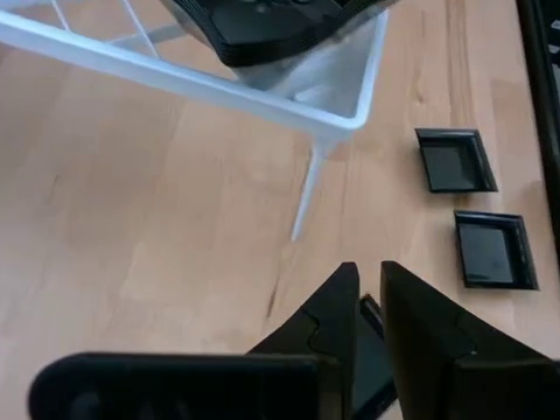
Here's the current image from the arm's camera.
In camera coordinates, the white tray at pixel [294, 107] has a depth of 14 centimetres.
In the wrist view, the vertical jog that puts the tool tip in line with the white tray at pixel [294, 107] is 4 centimetres up.
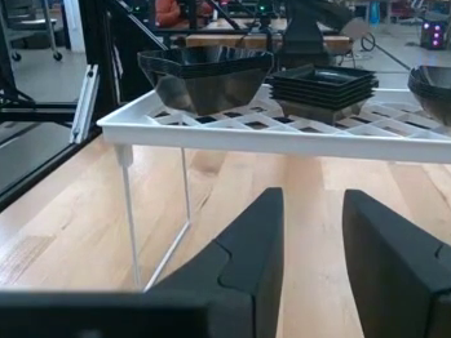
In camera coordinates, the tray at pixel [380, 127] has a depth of 30 centimetres.
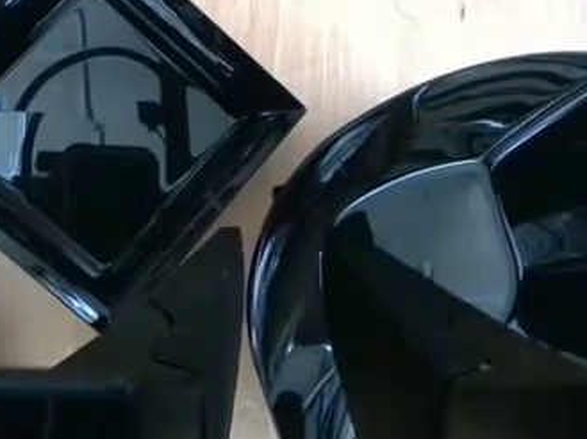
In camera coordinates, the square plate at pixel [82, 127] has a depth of 13 centimetres.
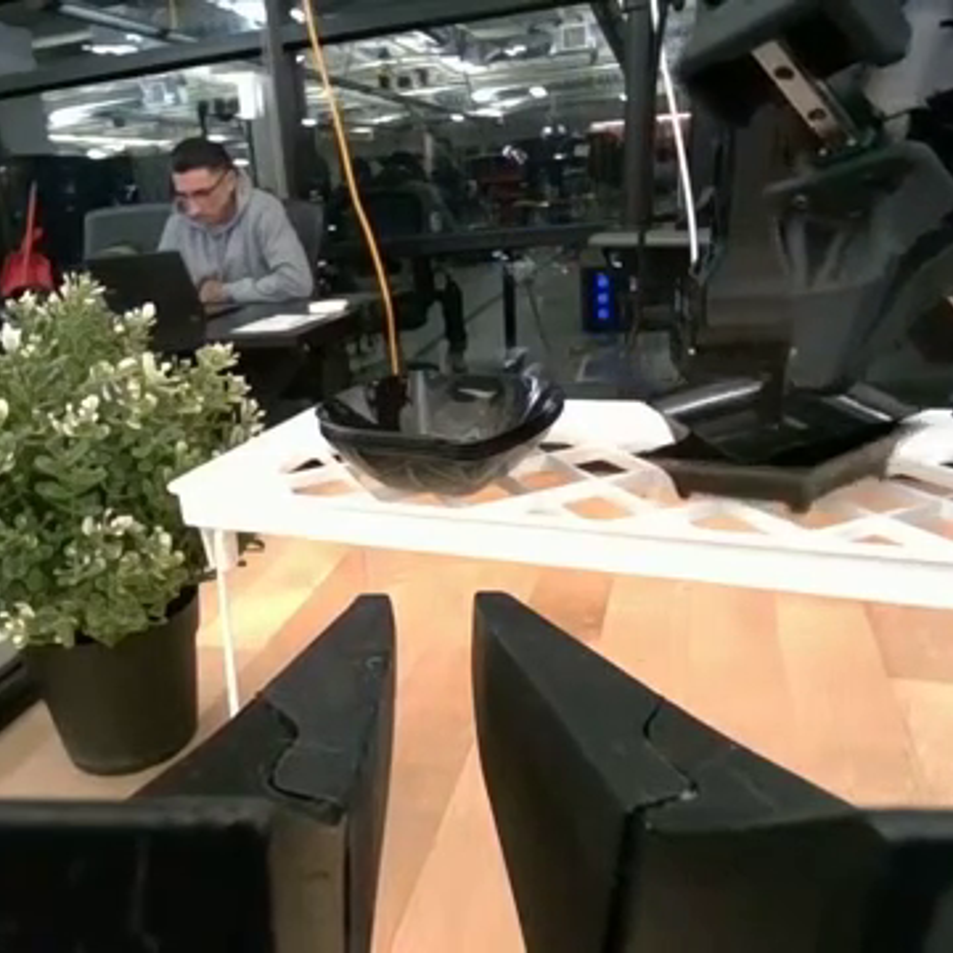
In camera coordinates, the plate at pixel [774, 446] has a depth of 26 centimetres.
